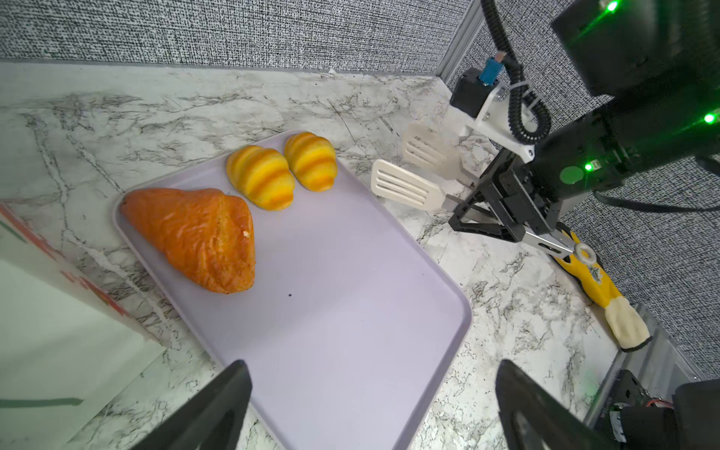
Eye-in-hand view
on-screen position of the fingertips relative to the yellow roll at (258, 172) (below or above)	below
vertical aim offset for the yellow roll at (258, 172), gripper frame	1.1 centimeters up
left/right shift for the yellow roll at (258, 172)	13.0 centimeters left
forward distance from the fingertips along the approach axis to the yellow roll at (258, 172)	23.7 centimeters
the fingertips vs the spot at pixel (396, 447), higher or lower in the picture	higher
